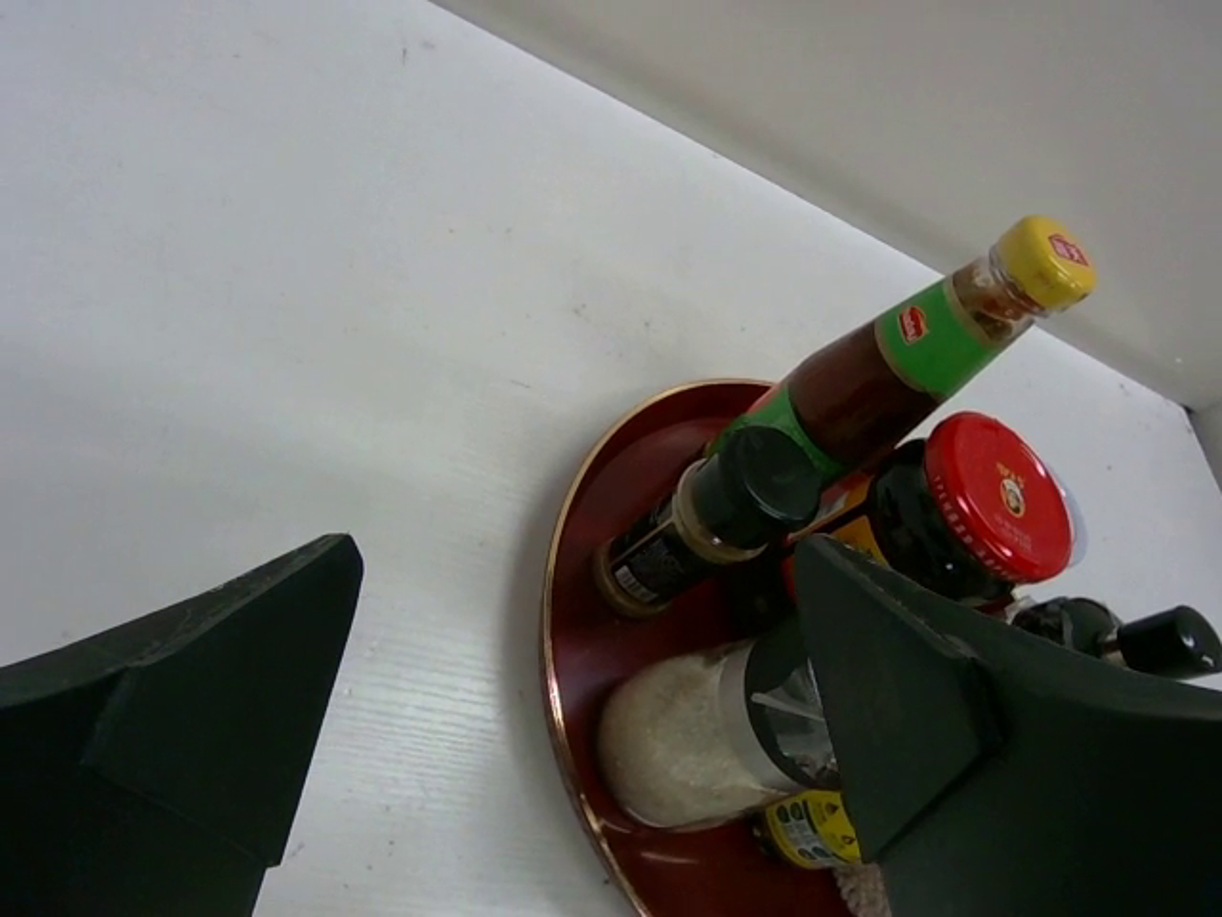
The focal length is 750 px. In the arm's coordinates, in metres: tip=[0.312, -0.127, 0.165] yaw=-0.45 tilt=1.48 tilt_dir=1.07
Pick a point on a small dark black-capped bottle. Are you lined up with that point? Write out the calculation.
Small dark black-capped bottle: at (1173, 644)
Where the gripper would land if lowered vertically: (377, 726)
Offset right in the image ~ 0.239 m
Offset up in the image ~ 0.023 m
Image right, in the arm's axes = (cos(yaw), sin(yaw)) = (cos(-0.45), sin(-0.45)) = (0.900, -0.435)
Image up, in the arm's axes = (-sin(yaw), cos(yaw)) = (0.435, 0.900)
Move = offset right * image right + offset up * image up = 0.239 * (0.900, -0.435) + 0.023 * (0.435, 0.900) = (0.225, -0.083) m
New position = tip + move = (0.312, -0.127) + (0.225, -0.083) = (0.537, -0.210) m
Distance to move = sqrt(0.225**2 + (-0.083)**2) = 0.240 m
Lined up (within 0.02 m)? 0.240 >= 0.02, so no
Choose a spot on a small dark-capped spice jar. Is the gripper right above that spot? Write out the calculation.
Small dark-capped spice jar: at (745, 497)
Where the gripper would land if lowered vertically: (377, 726)
Offset right in the image ~ 0.084 m
Offset up in the image ~ 0.058 m
Image right, in the arm's axes = (cos(yaw), sin(yaw)) = (cos(-0.45), sin(-0.45)) = (0.900, -0.435)
Image up, in the arm's axes = (-sin(yaw), cos(yaw)) = (0.435, 0.900)
Move = offset right * image right + offset up * image up = 0.084 * (0.900, -0.435) + 0.058 * (0.435, 0.900) = (0.101, 0.016) m
New position = tip + move = (0.312, -0.127) + (0.101, 0.016) = (0.413, -0.111) m
Distance to move = sqrt(0.101**2 + 0.016**2) = 0.102 m
Lined up (within 0.02 m)? 0.102 >= 0.02, so no
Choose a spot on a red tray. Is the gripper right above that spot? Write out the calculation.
Red tray: at (715, 870)
Where the gripper would land if lowered vertically: (377, 726)
Offset right in the image ~ 0.139 m
Offset up in the image ~ -0.039 m
Image right, in the arm's axes = (cos(yaw), sin(yaw)) = (cos(-0.45), sin(-0.45)) = (0.900, -0.435)
Image up, in the arm's axes = (-sin(yaw), cos(yaw)) = (0.435, 0.900)
Move = offset right * image right + offset up * image up = 0.139 * (0.900, -0.435) + (-0.039) * (0.435, 0.900) = (0.108, -0.096) m
New position = tip + move = (0.312, -0.127) + (0.108, -0.096) = (0.420, -0.223) m
Distance to move = sqrt(0.108**2 + (-0.096)**2) = 0.144 m
Lined up (within 0.02 m)? 0.144 >= 0.02, so no
